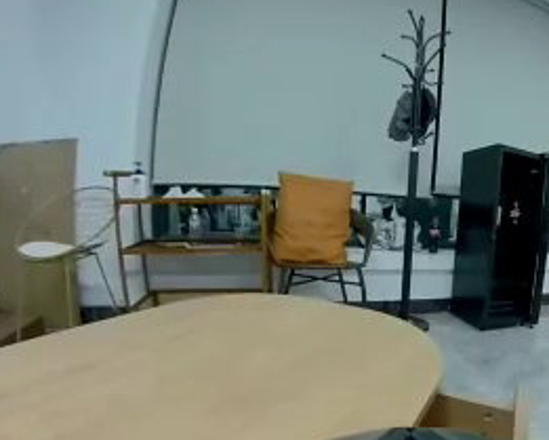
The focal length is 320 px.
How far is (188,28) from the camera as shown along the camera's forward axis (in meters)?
1.895

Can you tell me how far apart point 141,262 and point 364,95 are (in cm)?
154.0

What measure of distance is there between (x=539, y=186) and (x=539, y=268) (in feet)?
1.559

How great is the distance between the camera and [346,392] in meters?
0.281

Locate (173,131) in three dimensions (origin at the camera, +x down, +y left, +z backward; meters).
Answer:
(-0.495, 0.579, -1.920)

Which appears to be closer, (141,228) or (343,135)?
(141,228)

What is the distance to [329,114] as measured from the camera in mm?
1892

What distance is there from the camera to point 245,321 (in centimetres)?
51.7

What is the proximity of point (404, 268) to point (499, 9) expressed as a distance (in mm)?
2103

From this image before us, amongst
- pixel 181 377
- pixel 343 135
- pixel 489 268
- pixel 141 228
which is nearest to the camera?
pixel 181 377

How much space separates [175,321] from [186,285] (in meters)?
1.301

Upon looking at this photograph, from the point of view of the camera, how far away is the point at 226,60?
189.7 cm

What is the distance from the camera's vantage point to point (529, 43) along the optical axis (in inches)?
71.01

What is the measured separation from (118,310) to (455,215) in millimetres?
2084

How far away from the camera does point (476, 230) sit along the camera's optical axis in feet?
4.918

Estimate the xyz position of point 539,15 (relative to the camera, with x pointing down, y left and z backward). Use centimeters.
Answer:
(-179.0, -188.1, -178.9)

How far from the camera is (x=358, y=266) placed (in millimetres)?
1395

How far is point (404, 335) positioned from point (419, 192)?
1.681 metres

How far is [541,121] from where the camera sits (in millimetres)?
1818

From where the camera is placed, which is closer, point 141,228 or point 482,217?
point 482,217

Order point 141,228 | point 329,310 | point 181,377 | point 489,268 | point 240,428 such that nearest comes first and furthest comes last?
point 240,428 < point 181,377 < point 329,310 < point 489,268 < point 141,228

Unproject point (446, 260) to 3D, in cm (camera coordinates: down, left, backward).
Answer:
(23.0, -103.9, -174.6)

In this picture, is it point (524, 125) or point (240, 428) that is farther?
point (524, 125)
